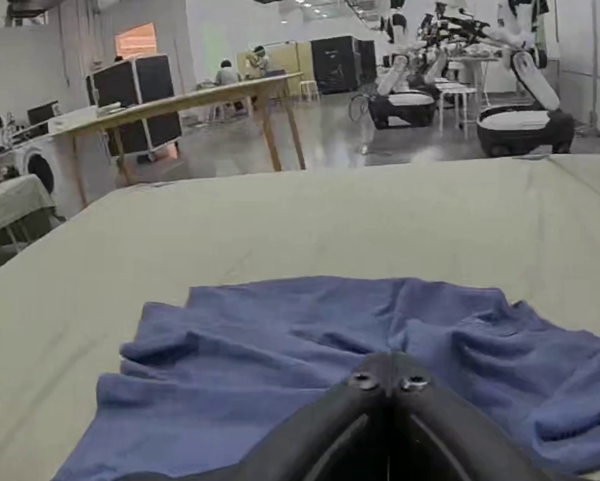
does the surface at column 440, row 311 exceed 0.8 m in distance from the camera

No.

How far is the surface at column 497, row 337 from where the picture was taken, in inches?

~13 in.

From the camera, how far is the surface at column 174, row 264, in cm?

~70 cm.

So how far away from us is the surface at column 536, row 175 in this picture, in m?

~0.76 m.

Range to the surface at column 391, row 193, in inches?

~32 in.

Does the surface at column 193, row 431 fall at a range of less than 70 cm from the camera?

Yes.

